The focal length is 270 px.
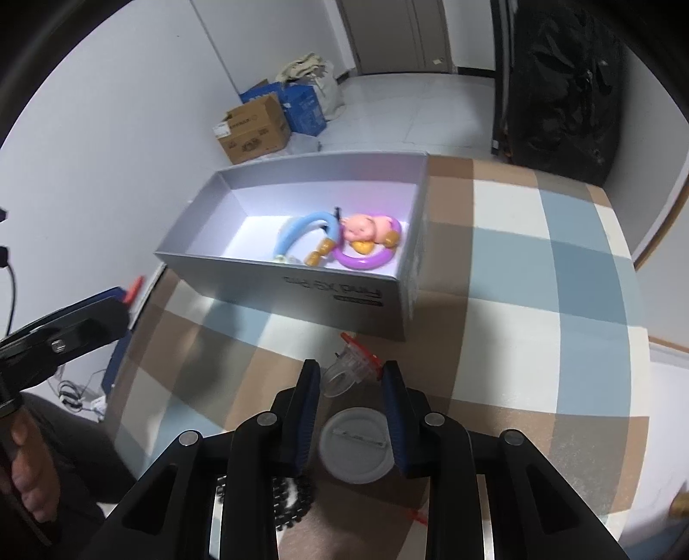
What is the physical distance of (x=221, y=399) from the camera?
6.08 inches

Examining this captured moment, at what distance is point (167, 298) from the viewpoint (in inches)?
8.57

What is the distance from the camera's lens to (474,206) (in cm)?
18.6

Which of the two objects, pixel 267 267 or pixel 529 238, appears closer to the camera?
pixel 267 267

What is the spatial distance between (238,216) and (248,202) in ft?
0.06

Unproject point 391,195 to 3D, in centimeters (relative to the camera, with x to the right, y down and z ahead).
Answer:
(2.7, -7.2, 17.4)

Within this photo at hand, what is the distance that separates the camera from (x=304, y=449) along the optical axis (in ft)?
0.24

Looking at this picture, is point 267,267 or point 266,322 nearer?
point 267,267

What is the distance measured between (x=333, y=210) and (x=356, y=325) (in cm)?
10.4

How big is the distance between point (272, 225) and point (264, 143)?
918mm

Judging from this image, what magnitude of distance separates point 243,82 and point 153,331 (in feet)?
4.41

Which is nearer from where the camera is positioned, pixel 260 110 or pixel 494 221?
pixel 494 221

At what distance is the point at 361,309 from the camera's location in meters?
0.13

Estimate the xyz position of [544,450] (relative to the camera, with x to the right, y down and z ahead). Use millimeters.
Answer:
(101, 79, 95)

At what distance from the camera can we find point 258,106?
76.2 centimetres

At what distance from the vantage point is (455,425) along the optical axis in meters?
0.07

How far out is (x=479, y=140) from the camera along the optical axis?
2.951 feet

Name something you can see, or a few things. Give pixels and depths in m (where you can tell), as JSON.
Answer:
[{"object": "checked tablecloth", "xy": [538, 267], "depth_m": 0.147}, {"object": "pink pig", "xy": [359, 228], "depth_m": 0.172}, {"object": "blue hoop", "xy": [301, 231]}]
